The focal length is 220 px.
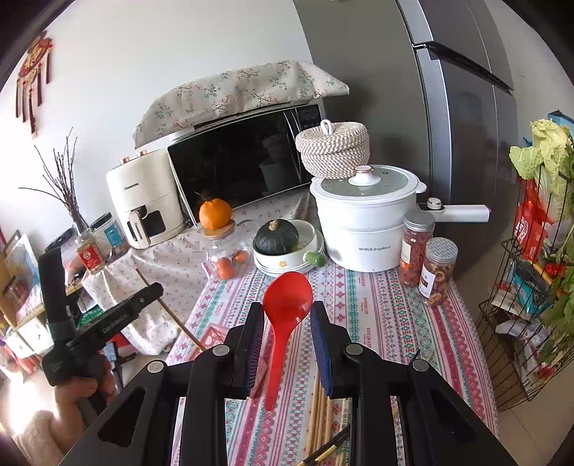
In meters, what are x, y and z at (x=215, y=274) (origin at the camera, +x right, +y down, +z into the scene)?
(-0.193, 0.059, 0.565)

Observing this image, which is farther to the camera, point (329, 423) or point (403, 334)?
point (403, 334)

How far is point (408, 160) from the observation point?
1.766ft

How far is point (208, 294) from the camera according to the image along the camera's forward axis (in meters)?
0.516

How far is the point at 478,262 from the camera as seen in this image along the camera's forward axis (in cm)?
71.0

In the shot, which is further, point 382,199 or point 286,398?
point 382,199

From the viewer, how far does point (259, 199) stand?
63.4 cm

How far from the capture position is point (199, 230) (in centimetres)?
65.2

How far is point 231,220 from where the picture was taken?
53.3cm

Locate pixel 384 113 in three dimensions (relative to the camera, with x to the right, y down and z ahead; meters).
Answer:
(0.290, -0.421, 0.529)

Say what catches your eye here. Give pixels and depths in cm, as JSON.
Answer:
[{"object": "red spoon", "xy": [285, 315], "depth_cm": 11.3}]

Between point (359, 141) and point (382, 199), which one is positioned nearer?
point (382, 199)

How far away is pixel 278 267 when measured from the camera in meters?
0.472

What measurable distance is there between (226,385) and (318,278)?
0.432 metres

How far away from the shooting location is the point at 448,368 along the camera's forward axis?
0.772ft

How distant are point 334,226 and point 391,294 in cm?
17.6

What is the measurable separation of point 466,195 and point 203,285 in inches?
36.03

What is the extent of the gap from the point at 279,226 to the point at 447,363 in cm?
43.0
